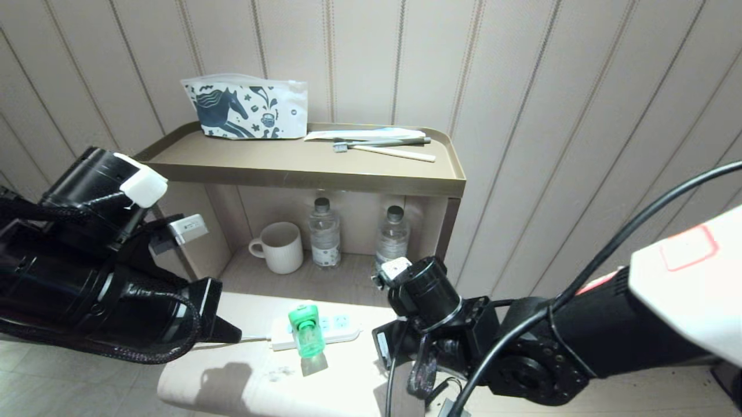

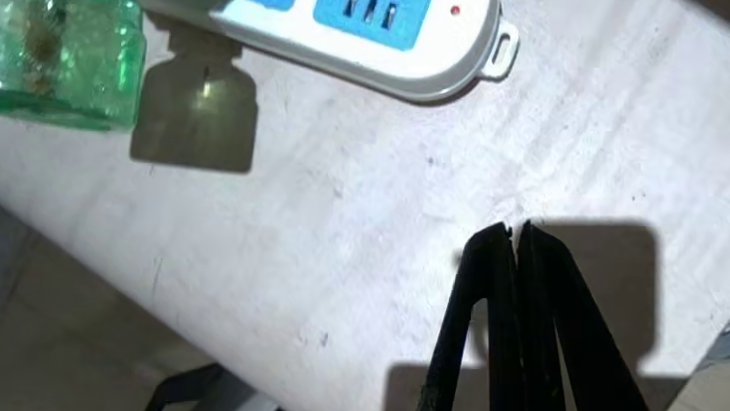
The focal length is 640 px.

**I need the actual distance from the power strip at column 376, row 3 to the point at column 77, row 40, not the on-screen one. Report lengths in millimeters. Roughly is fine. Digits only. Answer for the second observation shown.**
88

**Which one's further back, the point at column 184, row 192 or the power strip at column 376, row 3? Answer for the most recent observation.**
point at column 184, row 192

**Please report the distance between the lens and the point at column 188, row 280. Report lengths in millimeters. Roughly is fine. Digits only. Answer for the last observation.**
255

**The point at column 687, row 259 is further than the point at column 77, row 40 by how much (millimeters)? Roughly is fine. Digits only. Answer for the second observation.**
43

